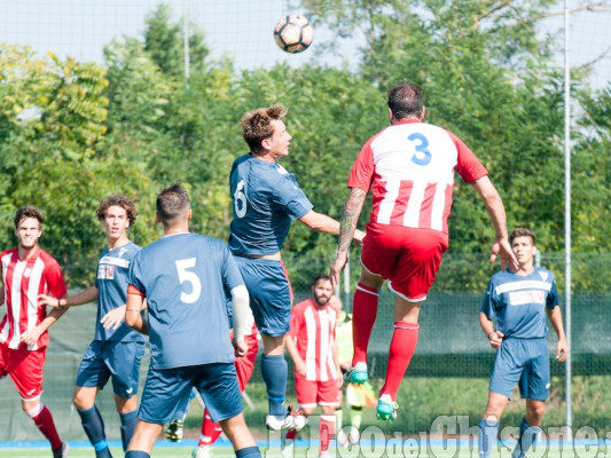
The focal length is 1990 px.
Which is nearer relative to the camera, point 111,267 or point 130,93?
point 111,267

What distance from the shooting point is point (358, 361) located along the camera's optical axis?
47.9 ft

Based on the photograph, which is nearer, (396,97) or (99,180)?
(396,97)

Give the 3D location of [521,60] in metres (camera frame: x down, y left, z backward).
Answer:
(-4.05, -5.16, -47.78)

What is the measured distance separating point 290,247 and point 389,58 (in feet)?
25.1

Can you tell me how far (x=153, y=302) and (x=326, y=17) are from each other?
40.1 metres

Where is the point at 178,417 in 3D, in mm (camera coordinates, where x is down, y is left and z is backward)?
(1474, 995, -15560)

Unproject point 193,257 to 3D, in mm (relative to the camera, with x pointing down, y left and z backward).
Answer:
(181, 723, -12821)

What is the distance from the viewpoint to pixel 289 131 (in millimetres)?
32436

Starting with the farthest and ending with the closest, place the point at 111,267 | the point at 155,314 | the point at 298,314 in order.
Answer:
1. the point at 298,314
2. the point at 111,267
3. the point at 155,314

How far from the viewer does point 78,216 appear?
30.8 metres

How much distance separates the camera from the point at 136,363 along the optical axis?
1883cm

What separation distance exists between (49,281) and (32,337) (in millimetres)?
642

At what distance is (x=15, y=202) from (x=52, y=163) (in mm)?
850

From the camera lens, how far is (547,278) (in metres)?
21.3

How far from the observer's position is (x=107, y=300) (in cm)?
1845

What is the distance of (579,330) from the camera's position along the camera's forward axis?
28735mm

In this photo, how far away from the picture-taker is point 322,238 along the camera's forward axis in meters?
31.6

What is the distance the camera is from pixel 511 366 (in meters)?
20.8

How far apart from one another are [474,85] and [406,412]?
6.24m

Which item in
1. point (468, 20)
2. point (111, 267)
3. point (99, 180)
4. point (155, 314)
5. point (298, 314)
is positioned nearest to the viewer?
point (155, 314)

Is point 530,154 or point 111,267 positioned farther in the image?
point 530,154

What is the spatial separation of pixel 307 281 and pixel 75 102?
230 inches
